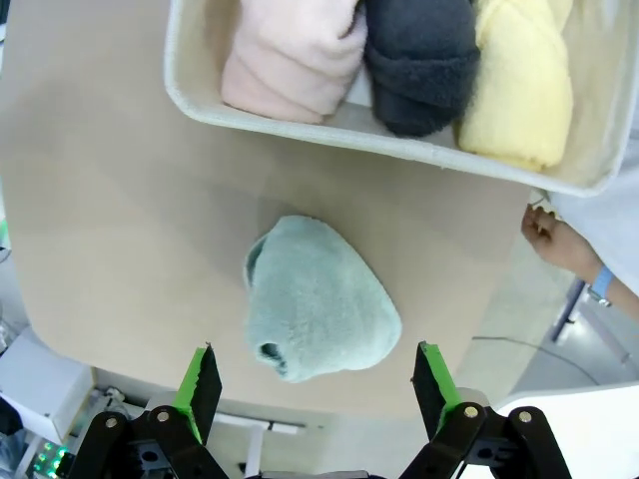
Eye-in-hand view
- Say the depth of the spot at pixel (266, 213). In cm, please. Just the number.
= 33.6
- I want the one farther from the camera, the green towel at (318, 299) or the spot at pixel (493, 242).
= spot at pixel (493, 242)
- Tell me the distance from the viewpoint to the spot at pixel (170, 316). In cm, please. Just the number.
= 38.8
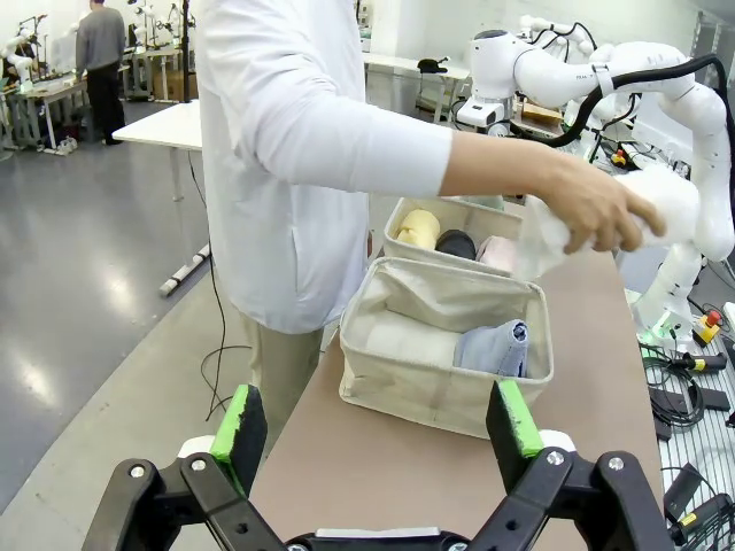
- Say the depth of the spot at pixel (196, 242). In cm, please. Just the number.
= 226.8
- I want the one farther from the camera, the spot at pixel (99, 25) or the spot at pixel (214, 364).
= spot at pixel (99, 25)
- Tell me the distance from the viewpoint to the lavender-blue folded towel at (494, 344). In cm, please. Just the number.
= 49.2
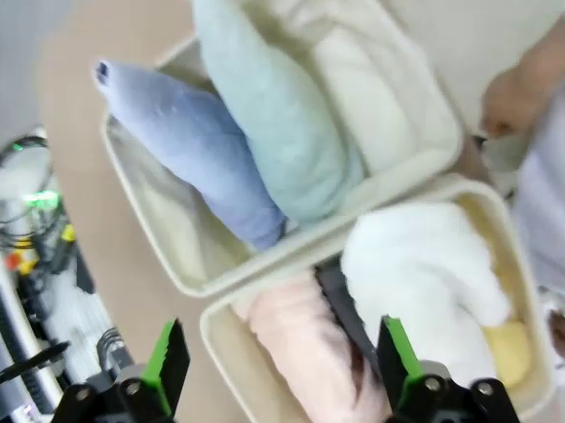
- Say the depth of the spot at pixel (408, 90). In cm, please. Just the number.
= 32.9
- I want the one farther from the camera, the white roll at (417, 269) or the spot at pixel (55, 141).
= spot at pixel (55, 141)
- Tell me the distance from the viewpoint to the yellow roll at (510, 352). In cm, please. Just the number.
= 26.1
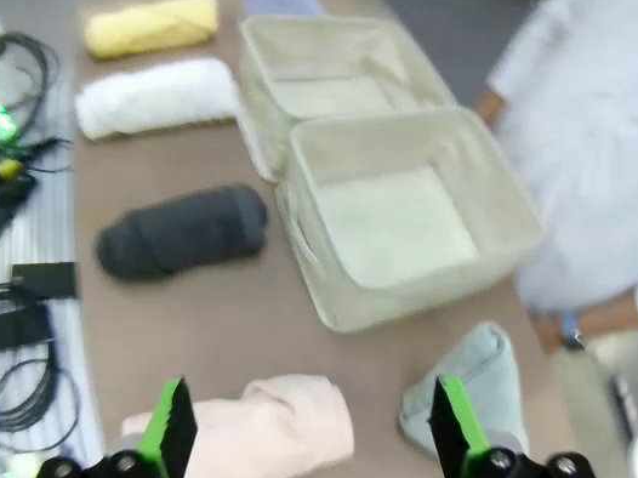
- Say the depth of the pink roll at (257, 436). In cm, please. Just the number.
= 39.5
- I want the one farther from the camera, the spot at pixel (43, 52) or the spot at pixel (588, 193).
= spot at pixel (43, 52)
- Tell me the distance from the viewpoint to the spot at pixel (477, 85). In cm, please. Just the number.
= 236.5
